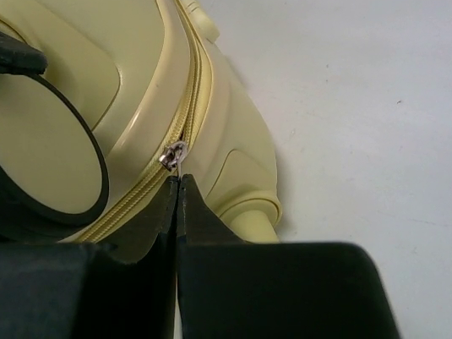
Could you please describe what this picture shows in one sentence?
A black gripper is at the metal slider of a zip on a cream-coloured bag-like item, which lies on a plain pale grey surface.

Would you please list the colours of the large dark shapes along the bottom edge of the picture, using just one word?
Black

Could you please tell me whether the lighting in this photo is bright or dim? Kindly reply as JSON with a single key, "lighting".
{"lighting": "dim"}

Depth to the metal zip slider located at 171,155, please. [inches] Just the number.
5.7

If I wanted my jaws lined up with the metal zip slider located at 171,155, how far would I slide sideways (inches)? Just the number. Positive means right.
-0.2

